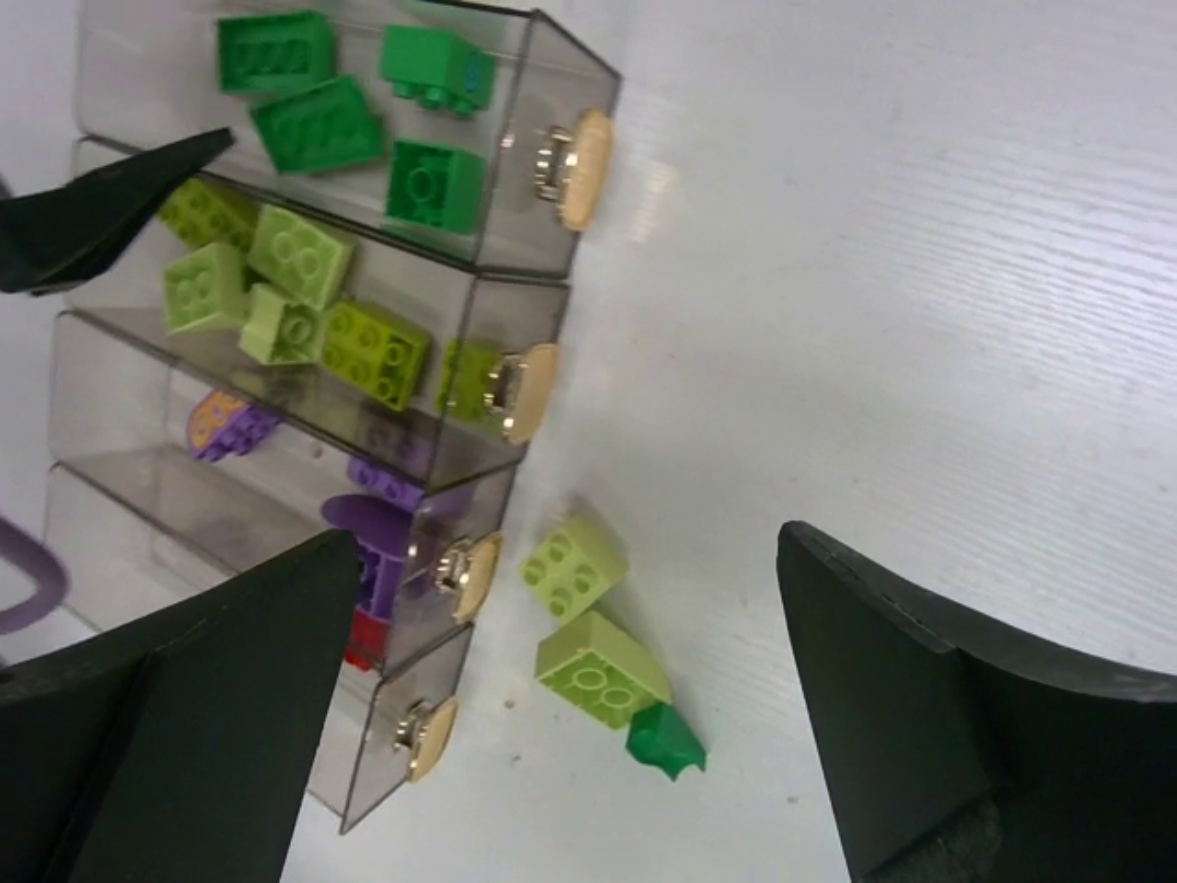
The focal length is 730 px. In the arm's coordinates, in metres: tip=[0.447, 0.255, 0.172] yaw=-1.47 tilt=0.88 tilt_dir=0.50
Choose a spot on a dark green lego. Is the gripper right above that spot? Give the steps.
Dark green lego: at (431, 65)
Spot straight below the gripper: (737, 467)
Gap right in the picture ≈ -0.102 m
Gap up in the picture ≈ 0.150 m
Picture right, in the arm's axes = (cos(yaw), sin(yaw)) = (cos(-1.47), sin(-1.47)) = (0.101, -0.995)
Picture up, in the arm's axes = (-sin(yaw), cos(yaw)) = (0.995, 0.101)
Move = gap right * picture right + gap up * picture up = -0.102 * (0.101, -0.995) + 0.150 * (0.995, 0.101) = (0.139, 0.117) m
Target = tip + move = (0.447, 0.255) + (0.139, 0.117) = (0.586, 0.372) m
Distance to move = sqrt(0.139^2 + 0.117^2) = 0.182 m
Lined up (within 0.02 m)? 0.182 >= 0.02, so no
